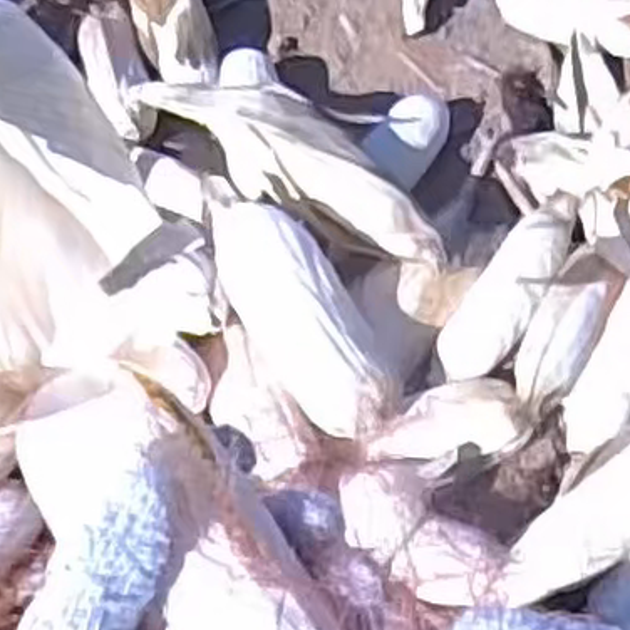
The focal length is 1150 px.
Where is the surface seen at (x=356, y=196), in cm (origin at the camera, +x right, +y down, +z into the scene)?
(3.2, -9.1, 88.6)

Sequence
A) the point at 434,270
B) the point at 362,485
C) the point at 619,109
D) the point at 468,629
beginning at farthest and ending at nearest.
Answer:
1. the point at 619,109
2. the point at 434,270
3. the point at 362,485
4. the point at 468,629

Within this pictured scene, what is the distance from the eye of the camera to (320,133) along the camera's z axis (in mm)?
914

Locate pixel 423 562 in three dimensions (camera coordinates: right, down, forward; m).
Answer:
(0.072, 0.164, 0.764)

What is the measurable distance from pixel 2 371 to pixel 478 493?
0.567 m

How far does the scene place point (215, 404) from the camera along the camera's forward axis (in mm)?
819

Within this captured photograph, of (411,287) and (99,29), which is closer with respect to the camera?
(411,287)

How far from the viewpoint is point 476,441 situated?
0.813 m

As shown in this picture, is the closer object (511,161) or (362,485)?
(362,485)

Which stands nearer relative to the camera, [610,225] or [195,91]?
[610,225]

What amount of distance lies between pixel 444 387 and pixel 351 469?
100 millimetres

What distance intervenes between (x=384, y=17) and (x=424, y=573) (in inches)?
23.37

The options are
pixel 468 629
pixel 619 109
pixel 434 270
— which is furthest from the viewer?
pixel 619 109

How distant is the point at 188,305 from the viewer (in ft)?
2.680

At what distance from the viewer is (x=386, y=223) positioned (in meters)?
0.876

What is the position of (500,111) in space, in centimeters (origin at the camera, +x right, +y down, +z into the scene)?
(16.8, -18.5, 103.9)

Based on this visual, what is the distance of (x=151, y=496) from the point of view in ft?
0.969

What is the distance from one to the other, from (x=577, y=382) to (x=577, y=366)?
0.52 inches

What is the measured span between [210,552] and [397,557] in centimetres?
47.2

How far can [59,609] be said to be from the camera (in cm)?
29.0

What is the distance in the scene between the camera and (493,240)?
0.924m

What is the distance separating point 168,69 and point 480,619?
79.8 cm

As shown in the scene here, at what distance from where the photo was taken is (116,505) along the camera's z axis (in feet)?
0.967
